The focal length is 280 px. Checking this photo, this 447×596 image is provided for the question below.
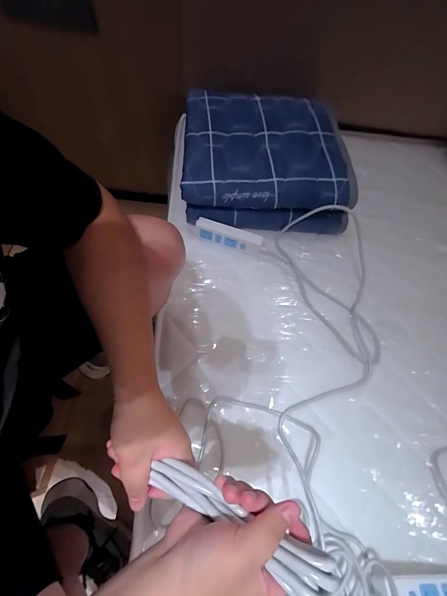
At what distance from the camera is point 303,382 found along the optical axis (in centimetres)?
58.3

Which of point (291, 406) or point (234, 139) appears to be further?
point (234, 139)

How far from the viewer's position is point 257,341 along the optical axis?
0.61 m

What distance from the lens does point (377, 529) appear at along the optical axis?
0.48 meters

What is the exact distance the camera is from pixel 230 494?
235 mm

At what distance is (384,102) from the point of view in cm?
73.7

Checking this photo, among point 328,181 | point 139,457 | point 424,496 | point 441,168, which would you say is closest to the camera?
point 139,457

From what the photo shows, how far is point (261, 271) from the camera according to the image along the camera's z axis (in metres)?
0.69

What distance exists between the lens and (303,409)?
0.56 m

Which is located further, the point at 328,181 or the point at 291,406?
the point at 328,181

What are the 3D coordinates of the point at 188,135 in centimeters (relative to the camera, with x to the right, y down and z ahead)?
(-8.4, -38.7, 66.0)

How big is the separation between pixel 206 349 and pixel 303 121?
582 millimetres

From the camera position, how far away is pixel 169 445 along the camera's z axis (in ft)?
0.91

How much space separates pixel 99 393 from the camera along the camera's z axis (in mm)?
950

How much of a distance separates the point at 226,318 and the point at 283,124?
1.614ft

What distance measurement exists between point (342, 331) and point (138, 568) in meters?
0.56

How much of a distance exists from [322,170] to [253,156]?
16.1 cm

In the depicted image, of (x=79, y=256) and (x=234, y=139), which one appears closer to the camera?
(x=79, y=256)

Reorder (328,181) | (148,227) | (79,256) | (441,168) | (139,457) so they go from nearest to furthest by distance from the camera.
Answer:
(139,457), (79,256), (148,227), (328,181), (441,168)

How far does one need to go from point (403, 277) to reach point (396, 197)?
11.61 inches

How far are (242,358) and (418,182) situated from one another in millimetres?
806

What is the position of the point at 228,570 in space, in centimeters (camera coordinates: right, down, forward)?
(0.3, 20.0, 20.3)

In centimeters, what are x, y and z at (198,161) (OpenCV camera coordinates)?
(-5.8, -32.0, 65.0)
